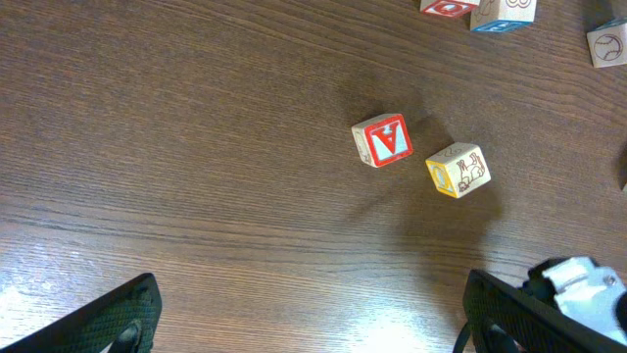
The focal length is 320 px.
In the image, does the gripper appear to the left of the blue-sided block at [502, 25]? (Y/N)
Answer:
Y
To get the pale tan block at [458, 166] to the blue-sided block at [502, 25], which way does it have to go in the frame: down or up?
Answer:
up
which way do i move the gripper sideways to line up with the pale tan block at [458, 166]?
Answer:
right
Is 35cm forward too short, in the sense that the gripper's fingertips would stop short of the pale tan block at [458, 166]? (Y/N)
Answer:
N
